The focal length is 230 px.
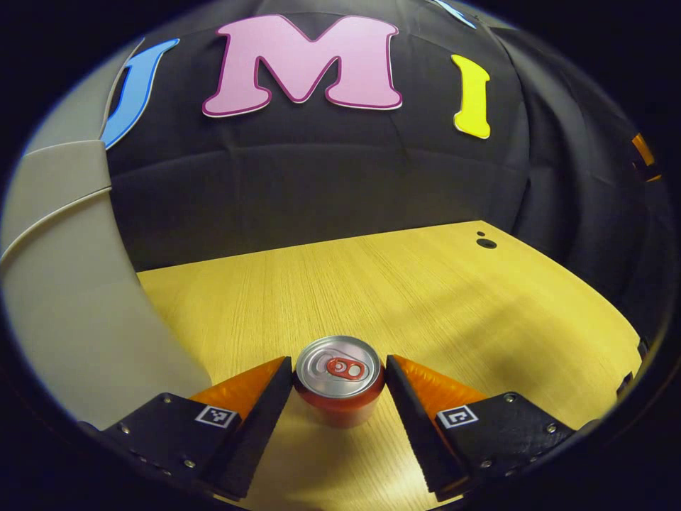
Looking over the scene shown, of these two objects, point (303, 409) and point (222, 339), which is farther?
point (222, 339)

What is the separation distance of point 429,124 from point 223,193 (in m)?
0.458

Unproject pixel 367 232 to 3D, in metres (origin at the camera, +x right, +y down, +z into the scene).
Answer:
(0.064, -0.063, 0.542)

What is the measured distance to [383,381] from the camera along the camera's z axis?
0.122 m

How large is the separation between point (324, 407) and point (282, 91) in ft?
1.535

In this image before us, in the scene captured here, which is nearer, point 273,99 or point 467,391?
point 467,391

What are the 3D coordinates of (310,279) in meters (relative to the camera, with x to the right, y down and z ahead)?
(-0.053, 0.048, 0.397)

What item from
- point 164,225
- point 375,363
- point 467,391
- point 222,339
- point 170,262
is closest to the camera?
point 467,391

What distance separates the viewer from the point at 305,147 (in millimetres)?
370

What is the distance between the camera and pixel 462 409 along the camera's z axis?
62 mm

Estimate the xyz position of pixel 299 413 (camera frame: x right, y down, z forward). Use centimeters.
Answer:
(-4.1, 18.2, 17.6)

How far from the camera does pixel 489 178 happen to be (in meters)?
0.535

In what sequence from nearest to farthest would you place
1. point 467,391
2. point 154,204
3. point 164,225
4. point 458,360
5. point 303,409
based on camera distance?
point 467,391
point 303,409
point 458,360
point 154,204
point 164,225

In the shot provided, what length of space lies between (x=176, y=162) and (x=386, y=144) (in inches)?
16.19

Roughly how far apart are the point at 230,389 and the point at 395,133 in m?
0.502

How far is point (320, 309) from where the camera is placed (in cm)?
32.9

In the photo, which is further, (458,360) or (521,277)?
(521,277)

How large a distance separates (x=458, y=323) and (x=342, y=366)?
0.246 m

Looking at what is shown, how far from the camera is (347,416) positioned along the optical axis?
0.115m

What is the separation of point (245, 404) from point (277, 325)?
0.751 feet

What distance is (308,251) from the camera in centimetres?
48.7

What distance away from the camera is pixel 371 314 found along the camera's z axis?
317 mm

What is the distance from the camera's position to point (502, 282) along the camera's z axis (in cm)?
37.0
